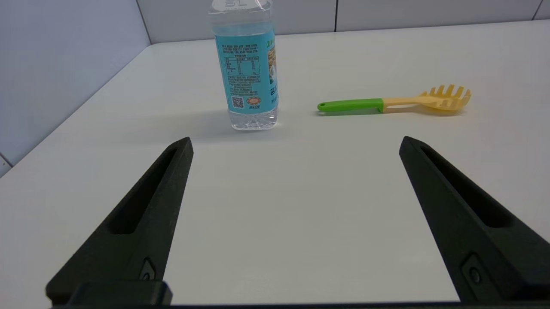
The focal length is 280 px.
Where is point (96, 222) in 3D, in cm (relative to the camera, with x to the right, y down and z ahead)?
(-15.6, 5.5, 23.5)

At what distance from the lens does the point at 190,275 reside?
193 mm

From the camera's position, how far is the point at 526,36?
0.50m

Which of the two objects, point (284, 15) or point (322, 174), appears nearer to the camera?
point (322, 174)

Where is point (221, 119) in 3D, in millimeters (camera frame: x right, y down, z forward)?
(-73, -49, 349)

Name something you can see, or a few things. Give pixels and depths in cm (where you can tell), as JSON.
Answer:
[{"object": "soda water", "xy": [248, 73]}, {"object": "spoon", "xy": [395, 102], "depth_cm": 33.0}]

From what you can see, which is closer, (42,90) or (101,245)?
(101,245)

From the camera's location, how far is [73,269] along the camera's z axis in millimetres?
63

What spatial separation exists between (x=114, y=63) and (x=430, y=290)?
0.56 metres

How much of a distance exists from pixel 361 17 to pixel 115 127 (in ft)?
1.68

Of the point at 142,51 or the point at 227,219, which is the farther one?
the point at 142,51

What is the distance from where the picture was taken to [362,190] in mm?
243

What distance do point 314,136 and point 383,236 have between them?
0.449ft

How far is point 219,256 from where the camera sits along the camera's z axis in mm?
203

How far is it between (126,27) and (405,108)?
52.1 centimetres

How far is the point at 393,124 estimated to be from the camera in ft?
1.04

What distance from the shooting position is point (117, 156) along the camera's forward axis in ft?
1.00

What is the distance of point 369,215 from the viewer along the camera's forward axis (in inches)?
8.78
